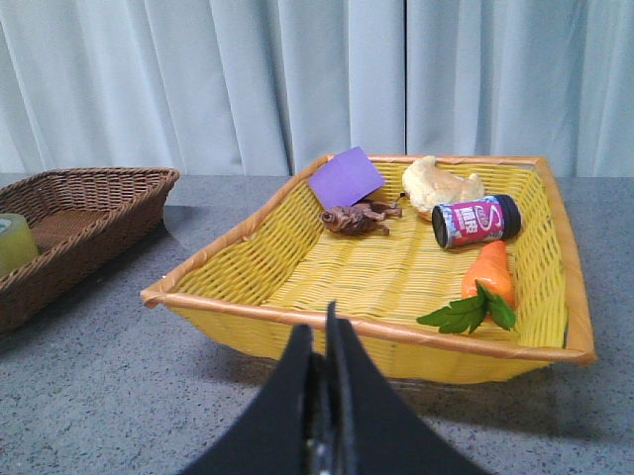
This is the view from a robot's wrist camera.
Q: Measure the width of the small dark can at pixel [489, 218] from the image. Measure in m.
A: Roughly 0.043 m.
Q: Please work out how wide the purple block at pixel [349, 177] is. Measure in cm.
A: Roughly 8.0 cm.
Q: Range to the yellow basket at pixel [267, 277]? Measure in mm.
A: Roughly 473 mm.
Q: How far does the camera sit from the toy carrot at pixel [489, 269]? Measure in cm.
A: Roughly 39.7 cm.
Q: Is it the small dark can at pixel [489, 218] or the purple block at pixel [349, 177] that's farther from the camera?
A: The purple block.
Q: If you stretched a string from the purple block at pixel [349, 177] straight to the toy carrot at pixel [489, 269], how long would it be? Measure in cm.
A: Roughly 23.0 cm.
